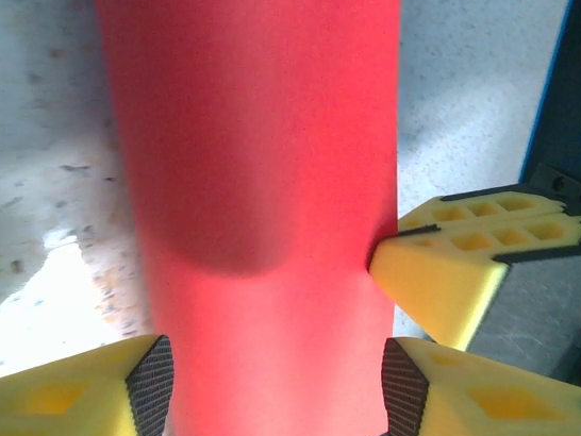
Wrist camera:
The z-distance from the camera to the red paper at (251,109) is 96 millimetres.
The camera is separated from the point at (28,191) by 90 millimetres.
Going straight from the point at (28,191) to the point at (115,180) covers 21 millimetres.
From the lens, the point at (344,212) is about 127 millimetres away.
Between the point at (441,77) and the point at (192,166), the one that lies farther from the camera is the point at (441,77).
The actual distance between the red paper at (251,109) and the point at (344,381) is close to 112 millimetres.
